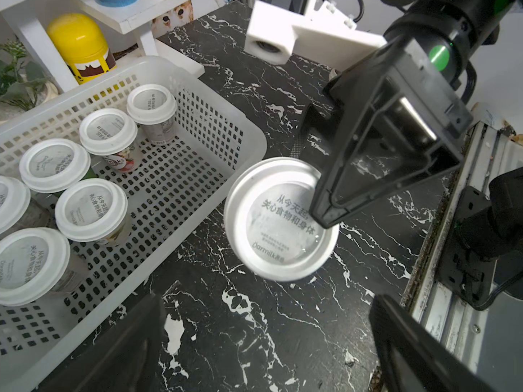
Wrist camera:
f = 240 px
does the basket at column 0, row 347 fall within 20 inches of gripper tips yes
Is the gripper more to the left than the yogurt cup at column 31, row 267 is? no
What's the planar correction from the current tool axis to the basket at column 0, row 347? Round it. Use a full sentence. The alignment correction needed for the basket at column 0, row 347 in gripper coordinates is 23 centimeters left and 14 centimeters down.
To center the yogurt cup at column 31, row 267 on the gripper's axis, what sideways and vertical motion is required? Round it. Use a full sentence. The sideways and vertical offset from the gripper's axis to the yogurt cup at column 31, row 267 is 24 centimeters left and 10 centimeters down.
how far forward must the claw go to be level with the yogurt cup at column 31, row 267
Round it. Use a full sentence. The gripper's remaining advance to be level with the yogurt cup at column 31, row 267 is 12 centimeters.
